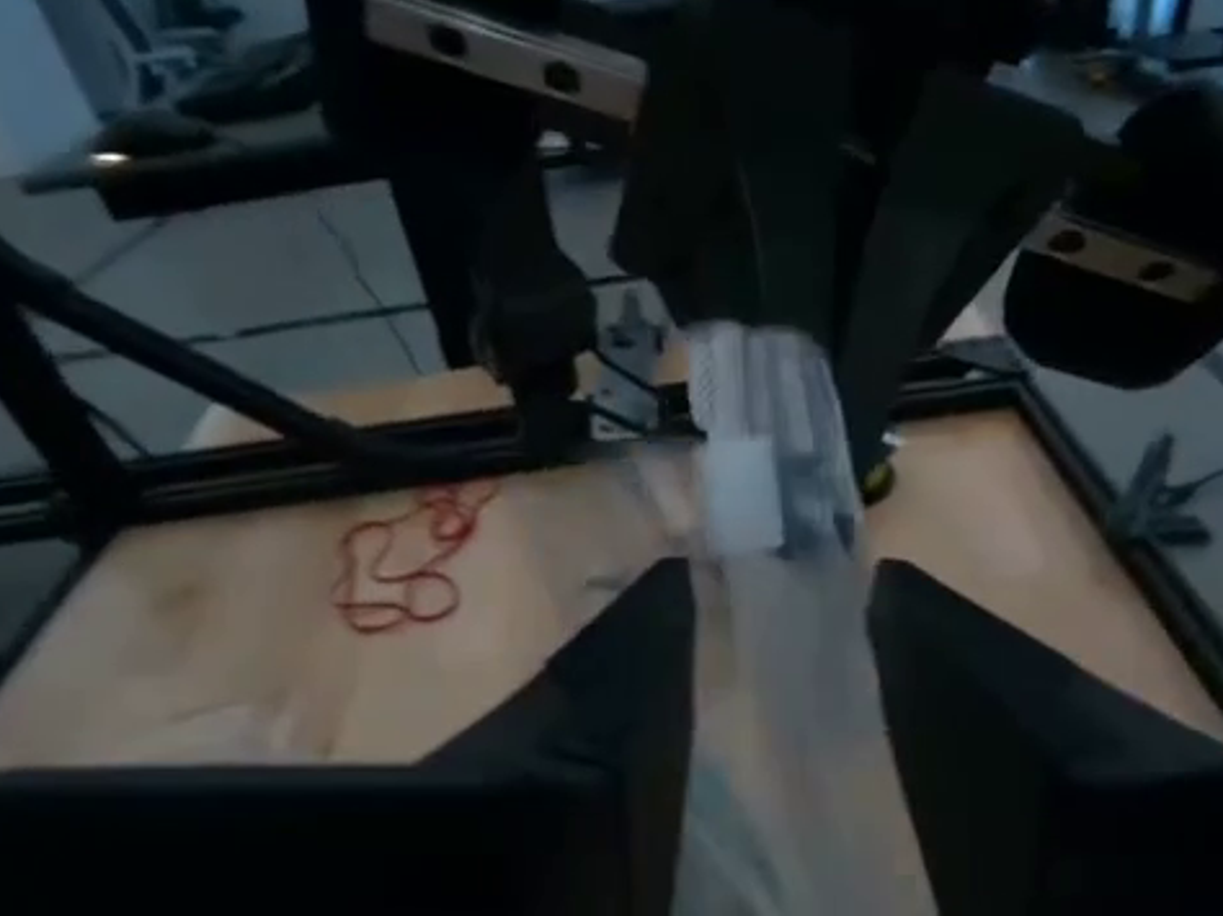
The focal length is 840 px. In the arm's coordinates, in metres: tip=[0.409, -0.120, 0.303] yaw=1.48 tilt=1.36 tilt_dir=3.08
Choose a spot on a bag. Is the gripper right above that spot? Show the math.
Bag: at (765, 504)
Where the gripper would land: (778, 623)
Offset right in the picture ~ -0.001 m
Offset up in the picture ~ 0.013 m
Picture right, in the arm's axes = (cos(yaw), sin(yaw)) = (cos(1.48), sin(1.48)) = (0.091, 0.996)
Picture up, in the arm's axes = (-sin(yaw), cos(yaw)) = (-0.996, 0.091)
Move = offset right * picture right + offset up * picture up = -0.001 * (0.091, 0.996) + 0.013 * (-0.996, 0.091) = (-0.013, 0.000) m
New position = tip + move = (0.409, -0.120) + (-0.013, 0.000) = (0.396, -0.120) m
Length of the move = sqrt((-0.013)**2 + 0.000**2) = 0.013 m
Lined up (within 0.02 m)? 0.013 < 0.02, so yes
